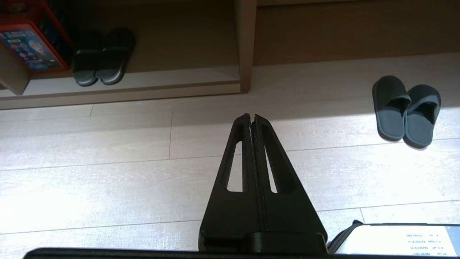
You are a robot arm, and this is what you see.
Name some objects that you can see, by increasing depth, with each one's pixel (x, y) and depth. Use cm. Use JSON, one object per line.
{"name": "white paper", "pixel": [421, 240], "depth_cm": 41.1}
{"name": "red box", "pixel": [29, 33], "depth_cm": 73.3}
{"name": "gray slipper", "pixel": [421, 115], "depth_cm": 80.3}
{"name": "gray slipper", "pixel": [391, 100], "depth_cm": 81.5}
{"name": "wooden shelf", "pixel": [183, 48], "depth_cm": 91.5}

